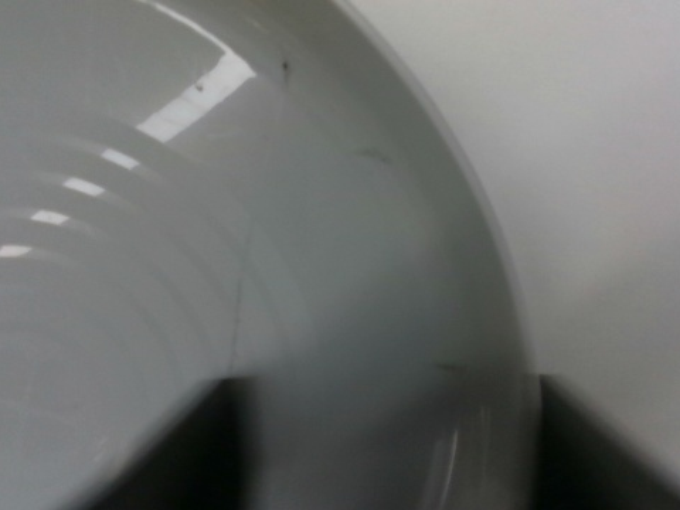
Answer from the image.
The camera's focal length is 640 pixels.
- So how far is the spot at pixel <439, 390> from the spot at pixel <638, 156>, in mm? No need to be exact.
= 55
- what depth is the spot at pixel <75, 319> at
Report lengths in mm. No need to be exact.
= 121
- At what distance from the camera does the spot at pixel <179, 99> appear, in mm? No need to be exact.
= 116
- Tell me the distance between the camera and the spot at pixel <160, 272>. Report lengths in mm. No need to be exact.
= 119
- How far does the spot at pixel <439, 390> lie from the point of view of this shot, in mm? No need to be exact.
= 119
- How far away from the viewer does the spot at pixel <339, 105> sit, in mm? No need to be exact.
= 115
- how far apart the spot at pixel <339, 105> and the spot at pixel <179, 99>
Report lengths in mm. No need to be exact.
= 29
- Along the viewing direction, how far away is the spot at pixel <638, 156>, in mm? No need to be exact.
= 115
